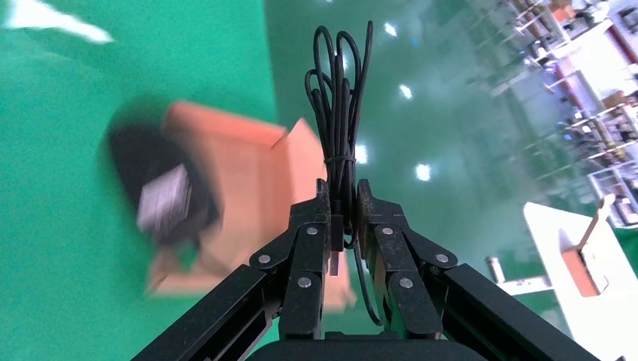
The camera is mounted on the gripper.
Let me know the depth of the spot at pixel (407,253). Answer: 10.1 cm
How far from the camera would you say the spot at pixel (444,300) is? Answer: 9.7 cm
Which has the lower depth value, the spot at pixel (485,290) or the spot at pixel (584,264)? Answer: The spot at pixel (485,290)
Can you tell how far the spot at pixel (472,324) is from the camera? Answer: 8.8 cm
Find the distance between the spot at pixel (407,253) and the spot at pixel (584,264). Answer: 139.6 cm
